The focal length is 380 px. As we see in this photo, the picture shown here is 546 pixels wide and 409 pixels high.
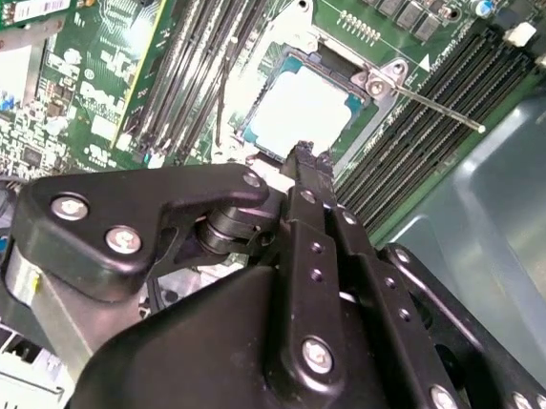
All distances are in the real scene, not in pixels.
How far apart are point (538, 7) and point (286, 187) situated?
0.475 feet

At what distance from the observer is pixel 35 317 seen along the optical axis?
76 mm

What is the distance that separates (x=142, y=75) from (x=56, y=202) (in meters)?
0.12

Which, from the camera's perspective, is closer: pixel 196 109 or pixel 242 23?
pixel 242 23

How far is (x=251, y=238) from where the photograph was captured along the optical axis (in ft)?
0.37

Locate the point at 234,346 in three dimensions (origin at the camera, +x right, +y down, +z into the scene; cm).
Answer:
(-0.7, 2.4, 6.5)

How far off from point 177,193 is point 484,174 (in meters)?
0.17

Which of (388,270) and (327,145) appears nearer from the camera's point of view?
(388,270)

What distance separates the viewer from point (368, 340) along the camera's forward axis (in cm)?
8.2

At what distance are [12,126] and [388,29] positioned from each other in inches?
8.76

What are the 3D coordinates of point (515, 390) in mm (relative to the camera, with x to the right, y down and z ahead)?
(53, 41, 83)

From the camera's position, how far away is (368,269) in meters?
0.10

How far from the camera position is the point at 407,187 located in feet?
0.73

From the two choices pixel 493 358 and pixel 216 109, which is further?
pixel 216 109

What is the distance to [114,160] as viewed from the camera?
0.23 meters

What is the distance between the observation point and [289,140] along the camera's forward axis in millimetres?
207

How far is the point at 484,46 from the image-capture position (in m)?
0.17
